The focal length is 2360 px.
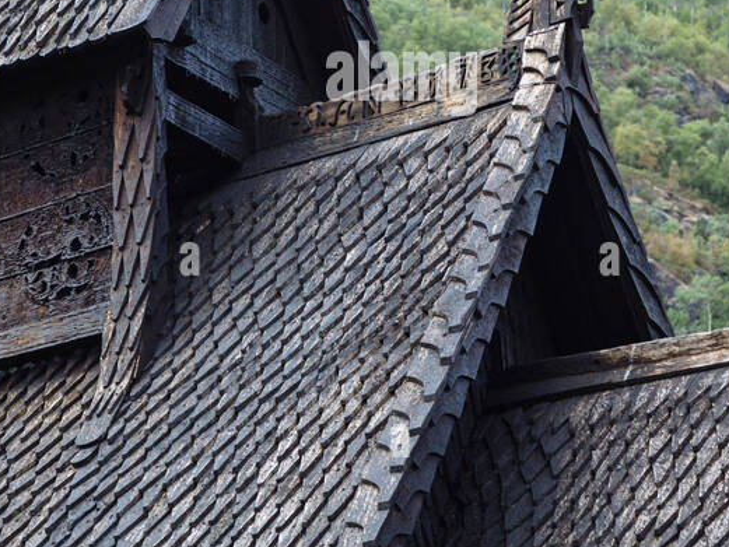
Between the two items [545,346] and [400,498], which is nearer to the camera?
[400,498]

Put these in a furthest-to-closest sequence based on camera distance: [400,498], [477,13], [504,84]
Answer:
[477,13], [504,84], [400,498]

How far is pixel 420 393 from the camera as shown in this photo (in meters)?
13.1

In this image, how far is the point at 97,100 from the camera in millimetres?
15787

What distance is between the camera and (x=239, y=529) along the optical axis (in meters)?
13.2

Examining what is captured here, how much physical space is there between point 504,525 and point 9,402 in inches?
147

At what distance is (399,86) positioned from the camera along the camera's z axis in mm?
15446

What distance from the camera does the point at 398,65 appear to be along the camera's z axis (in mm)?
17782

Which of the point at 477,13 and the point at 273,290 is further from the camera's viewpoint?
the point at 477,13

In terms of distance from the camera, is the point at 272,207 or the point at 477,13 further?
the point at 477,13

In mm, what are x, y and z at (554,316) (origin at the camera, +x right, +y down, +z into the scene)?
(1268, 288, 15748)

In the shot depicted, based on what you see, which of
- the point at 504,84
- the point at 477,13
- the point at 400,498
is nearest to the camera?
the point at 400,498

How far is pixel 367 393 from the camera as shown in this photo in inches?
534

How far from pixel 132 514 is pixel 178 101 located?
3.06m

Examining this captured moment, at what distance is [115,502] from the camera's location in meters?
14.0

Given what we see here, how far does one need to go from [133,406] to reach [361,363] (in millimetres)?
1685

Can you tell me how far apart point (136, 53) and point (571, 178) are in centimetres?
296

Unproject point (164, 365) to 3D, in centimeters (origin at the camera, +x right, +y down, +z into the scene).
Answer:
(-125, 58, 1487)

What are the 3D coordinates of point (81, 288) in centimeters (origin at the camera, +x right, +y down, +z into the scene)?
(-184, 10, 1545)

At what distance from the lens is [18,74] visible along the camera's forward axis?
1602 centimetres

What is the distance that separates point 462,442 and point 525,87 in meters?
2.28

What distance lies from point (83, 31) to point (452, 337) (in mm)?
3702

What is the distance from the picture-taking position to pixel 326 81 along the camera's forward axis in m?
17.2
